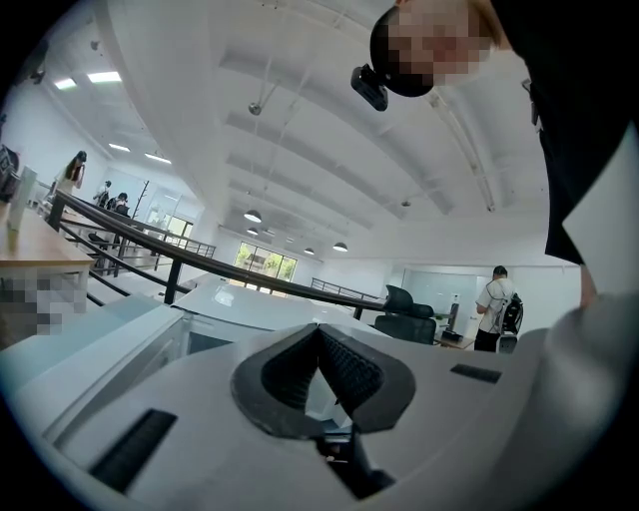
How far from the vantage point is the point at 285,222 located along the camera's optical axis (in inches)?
235.17

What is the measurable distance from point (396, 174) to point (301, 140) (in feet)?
7.29

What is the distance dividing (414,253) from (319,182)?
3336 mm

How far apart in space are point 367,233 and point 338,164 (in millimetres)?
3049

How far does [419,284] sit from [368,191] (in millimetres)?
3448

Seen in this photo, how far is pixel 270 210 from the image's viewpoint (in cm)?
572.8

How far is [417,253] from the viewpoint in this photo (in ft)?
12.19

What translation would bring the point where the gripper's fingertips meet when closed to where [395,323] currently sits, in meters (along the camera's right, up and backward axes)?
(0.523, -0.440, -0.803)

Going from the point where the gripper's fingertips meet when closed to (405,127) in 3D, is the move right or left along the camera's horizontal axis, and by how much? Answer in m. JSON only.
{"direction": "right", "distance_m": 1.400}

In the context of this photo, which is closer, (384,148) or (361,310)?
(361,310)

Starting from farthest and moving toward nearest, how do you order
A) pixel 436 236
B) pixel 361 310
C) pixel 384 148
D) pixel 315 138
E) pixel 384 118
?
pixel 436 236 > pixel 315 138 > pixel 384 148 > pixel 384 118 > pixel 361 310

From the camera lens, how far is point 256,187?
4.68 metres

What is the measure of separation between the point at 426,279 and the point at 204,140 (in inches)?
284.22

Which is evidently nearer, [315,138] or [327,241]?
[315,138]

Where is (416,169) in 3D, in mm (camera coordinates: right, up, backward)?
(2007, 1696, -2534)

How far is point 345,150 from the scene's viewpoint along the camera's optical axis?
2.79 metres

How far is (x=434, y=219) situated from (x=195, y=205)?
753.0cm

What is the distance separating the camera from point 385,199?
3910 millimetres

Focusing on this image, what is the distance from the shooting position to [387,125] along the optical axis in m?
1.91

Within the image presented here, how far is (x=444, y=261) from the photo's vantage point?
9.853 feet

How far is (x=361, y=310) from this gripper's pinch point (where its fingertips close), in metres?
1.28

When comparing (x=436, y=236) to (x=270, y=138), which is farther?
(x=436, y=236)

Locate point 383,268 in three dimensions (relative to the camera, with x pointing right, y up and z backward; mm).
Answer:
(2197, -567, -4813)

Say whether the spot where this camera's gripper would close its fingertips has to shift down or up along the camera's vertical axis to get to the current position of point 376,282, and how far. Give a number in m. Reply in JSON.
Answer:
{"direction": "down", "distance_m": 0.986}

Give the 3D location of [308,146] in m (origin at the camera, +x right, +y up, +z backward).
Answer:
(-0.231, 2.377, -2.974)

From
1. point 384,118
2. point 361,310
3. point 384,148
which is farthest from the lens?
point 384,148

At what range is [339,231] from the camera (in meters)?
6.11
